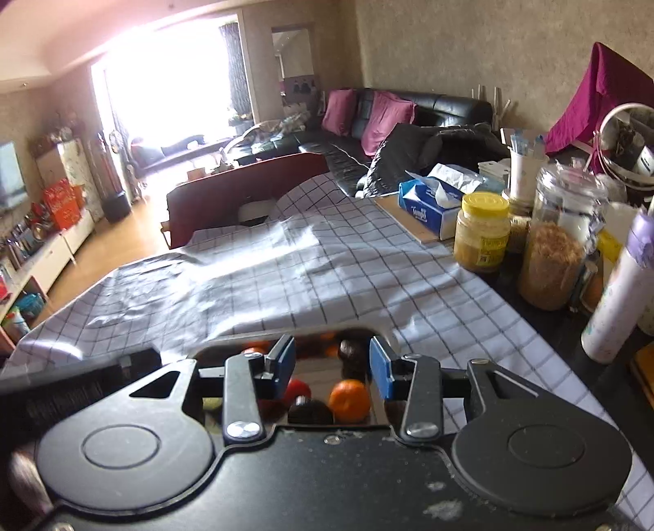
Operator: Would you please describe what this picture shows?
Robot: A black and blue gripper is held over a tray of colourful fruit-like items on a table with a checked cloth, with jars nearby and a bright living room behind.
Operator: Please tell me whether the tissue box at [433, 206] or the dark fruit at [309, 411] is farther from the camera.
Robot: the tissue box
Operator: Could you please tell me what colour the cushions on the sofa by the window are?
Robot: The cushions that stand out on the sofa are pink.
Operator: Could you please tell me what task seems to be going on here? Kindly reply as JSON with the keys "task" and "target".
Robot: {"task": "reaching toward a tray on a table, possibly to pick something up", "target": "unclear, but likely one of the fruit-like items in the tray"}
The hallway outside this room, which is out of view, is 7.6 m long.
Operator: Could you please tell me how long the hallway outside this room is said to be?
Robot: The hallway is said to be 7.6 m long.
